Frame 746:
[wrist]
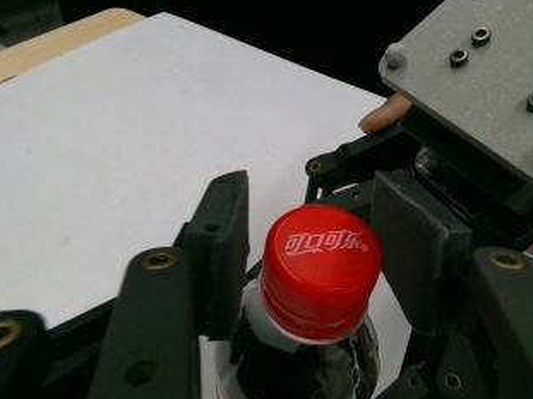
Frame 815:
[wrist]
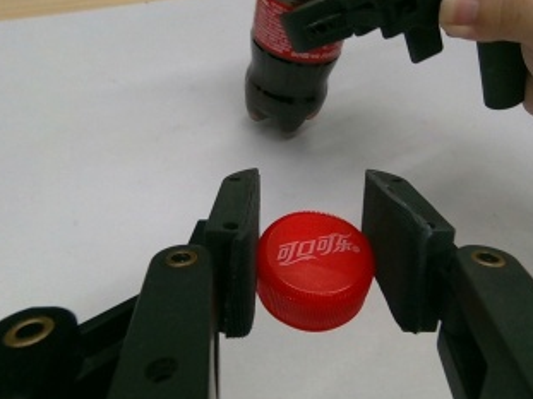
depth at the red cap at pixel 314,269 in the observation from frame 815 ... 9.1 cm
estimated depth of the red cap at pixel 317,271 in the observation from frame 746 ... 9.9 cm
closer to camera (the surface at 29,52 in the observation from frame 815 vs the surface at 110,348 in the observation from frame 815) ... the surface at 110,348 in the observation from frame 815
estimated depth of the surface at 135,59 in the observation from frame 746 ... 48.8 cm
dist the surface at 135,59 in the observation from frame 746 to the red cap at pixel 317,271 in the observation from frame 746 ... 47.5 cm
